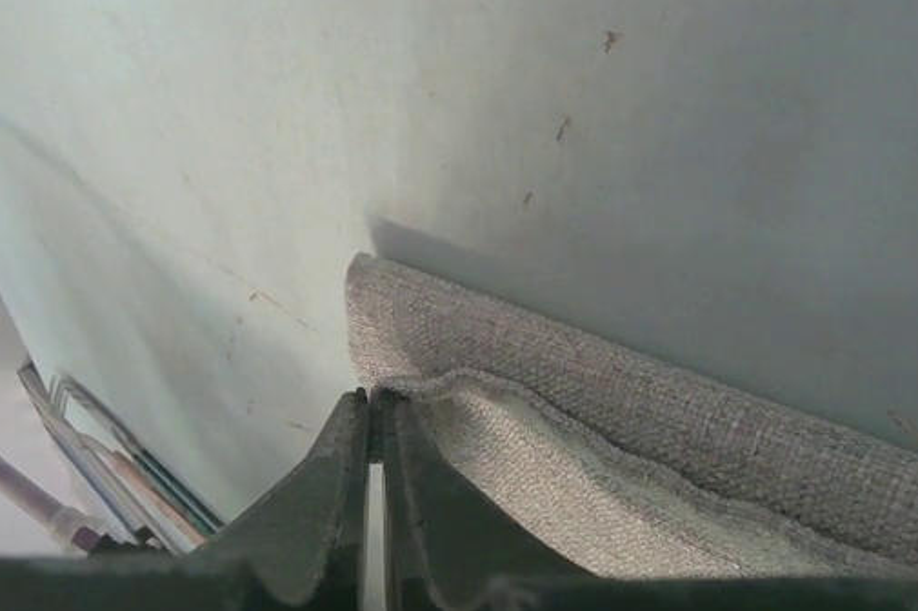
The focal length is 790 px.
[INFO] the cloth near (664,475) distance from fingertips: 5.6 centimetres.
